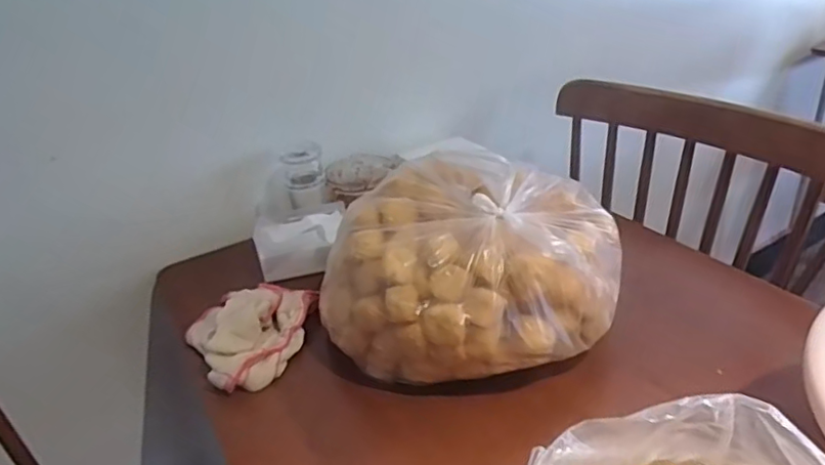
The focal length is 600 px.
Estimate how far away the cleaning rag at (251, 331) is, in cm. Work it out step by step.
Endpoints: (185, 337), (305, 337)
Actual size ≈ 13.1 cm
Apparent size = 305 - 185 = 120 px
Depth = focal length × actual size / apparent size = 600 × 13.1 / 120 = 65.5 cm
